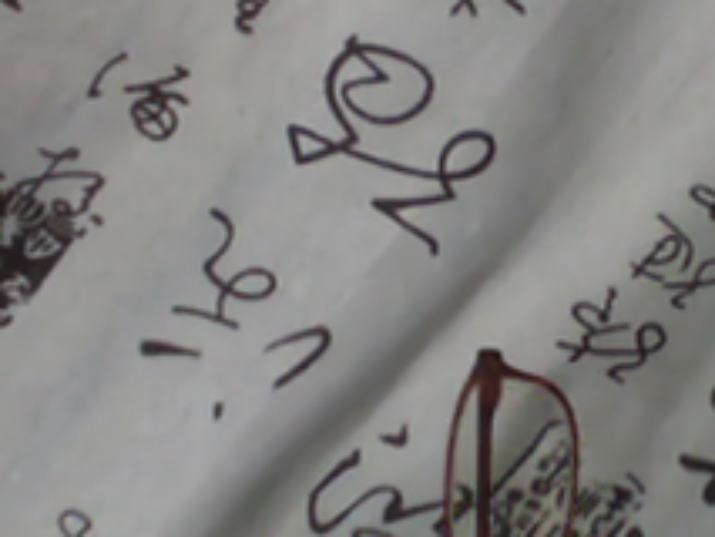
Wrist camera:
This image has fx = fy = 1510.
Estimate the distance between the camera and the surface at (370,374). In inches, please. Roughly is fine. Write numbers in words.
thirteen inches
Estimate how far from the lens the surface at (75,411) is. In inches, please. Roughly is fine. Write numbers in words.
thirteen inches
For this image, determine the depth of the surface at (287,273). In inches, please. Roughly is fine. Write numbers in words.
thirteen inches
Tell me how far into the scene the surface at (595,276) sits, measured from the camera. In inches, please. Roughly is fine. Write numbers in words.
twelve inches
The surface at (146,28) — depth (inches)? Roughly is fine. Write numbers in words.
thirteen inches
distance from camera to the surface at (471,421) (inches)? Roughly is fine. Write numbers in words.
thirteen inches
